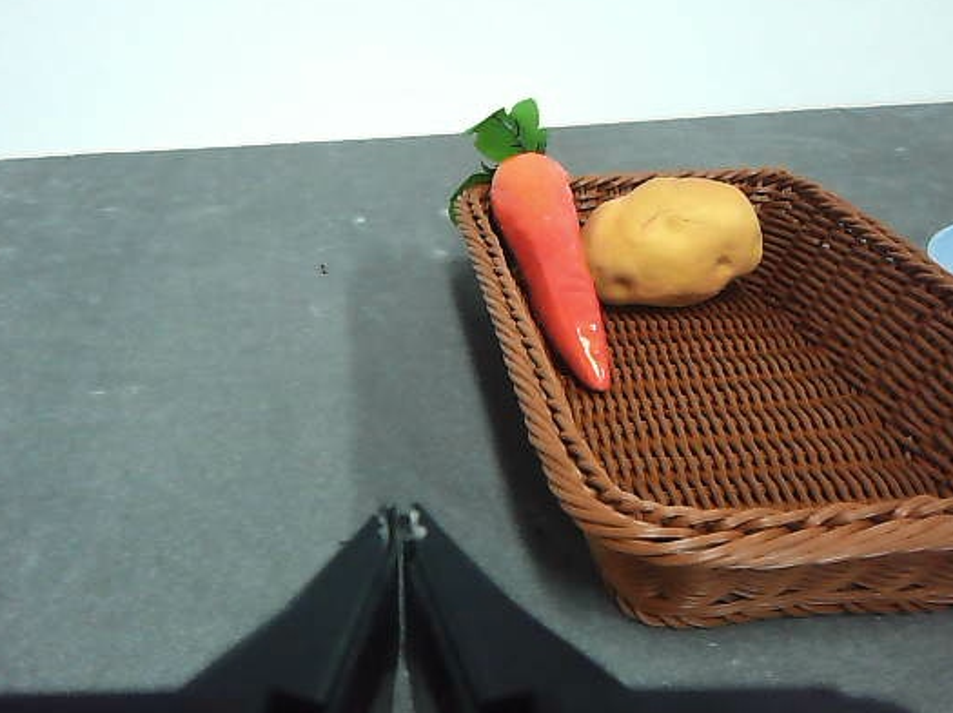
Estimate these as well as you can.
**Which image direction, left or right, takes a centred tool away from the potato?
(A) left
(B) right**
(A) left

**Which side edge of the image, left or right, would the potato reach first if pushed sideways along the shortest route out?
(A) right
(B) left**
(A) right

